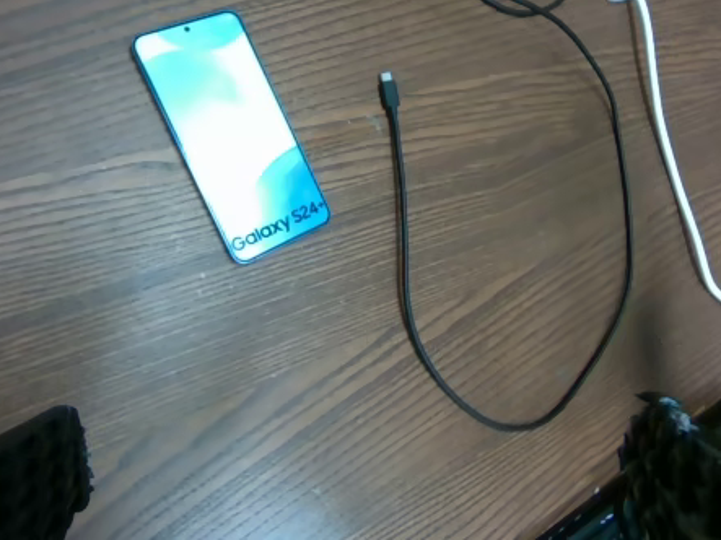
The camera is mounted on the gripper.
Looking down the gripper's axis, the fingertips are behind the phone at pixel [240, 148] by 0.27 metres.
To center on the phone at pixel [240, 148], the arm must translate left.
